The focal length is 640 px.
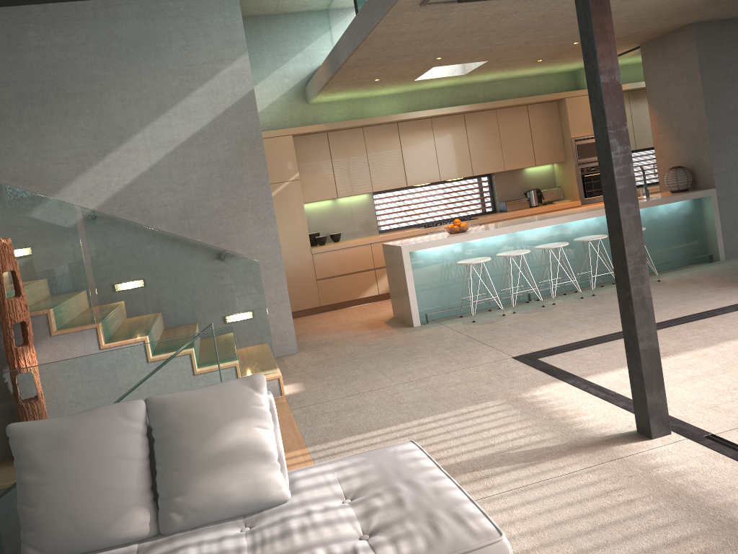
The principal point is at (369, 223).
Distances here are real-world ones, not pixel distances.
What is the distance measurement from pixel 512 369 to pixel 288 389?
1855 mm

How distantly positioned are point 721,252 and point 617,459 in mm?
5718

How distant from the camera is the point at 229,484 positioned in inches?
93.0

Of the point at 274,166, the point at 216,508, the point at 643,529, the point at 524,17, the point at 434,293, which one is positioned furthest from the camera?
the point at 274,166

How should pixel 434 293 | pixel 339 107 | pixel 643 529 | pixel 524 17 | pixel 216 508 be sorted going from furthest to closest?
pixel 339 107 > pixel 434 293 > pixel 524 17 > pixel 643 529 > pixel 216 508

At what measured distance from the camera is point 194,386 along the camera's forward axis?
307 cm

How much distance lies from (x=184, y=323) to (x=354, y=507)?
10.3ft

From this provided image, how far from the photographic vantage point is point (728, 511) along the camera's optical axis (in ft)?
8.52

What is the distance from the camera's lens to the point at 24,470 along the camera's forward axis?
227cm

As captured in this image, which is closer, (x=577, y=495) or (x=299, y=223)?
(x=577, y=495)

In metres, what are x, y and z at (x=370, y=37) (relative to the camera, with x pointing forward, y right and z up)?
(5.96, 0.02, 1.74)

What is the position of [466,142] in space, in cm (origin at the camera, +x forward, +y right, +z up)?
(952, 146, 121)

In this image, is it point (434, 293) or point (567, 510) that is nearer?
point (567, 510)

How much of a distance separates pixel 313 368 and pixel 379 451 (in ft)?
10.3

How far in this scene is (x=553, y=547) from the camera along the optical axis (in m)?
2.54

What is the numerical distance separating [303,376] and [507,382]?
191cm

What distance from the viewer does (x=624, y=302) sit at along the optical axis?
338cm

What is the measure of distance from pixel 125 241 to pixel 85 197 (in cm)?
148

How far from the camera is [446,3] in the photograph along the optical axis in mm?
5166

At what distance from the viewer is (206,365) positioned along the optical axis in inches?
121

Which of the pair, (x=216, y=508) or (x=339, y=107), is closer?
(x=216, y=508)

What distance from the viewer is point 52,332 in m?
4.78

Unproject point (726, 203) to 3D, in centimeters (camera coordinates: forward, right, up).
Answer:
(792, 444, 25)
